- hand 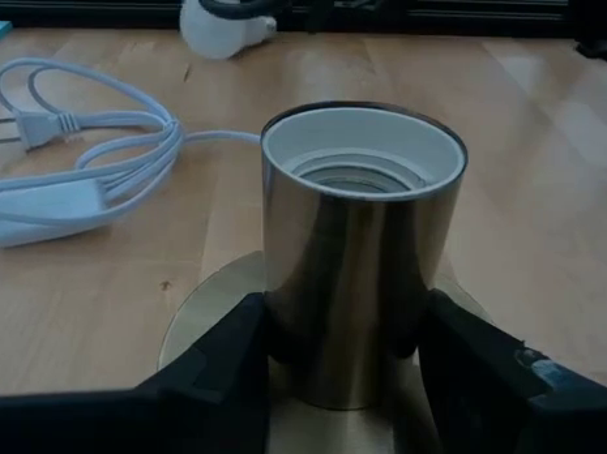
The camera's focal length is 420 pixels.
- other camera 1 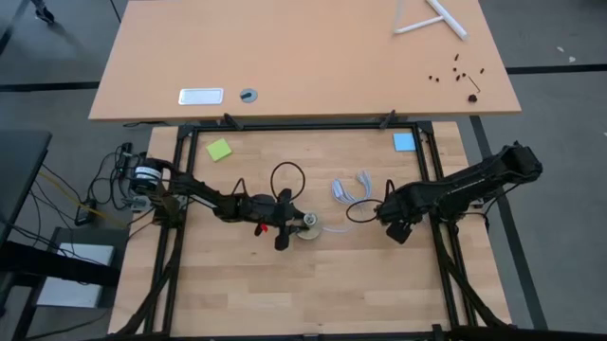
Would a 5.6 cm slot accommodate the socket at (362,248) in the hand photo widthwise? yes
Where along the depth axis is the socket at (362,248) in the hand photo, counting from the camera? roughly 7.3 cm
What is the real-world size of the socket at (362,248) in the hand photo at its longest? roughly 6.9 cm
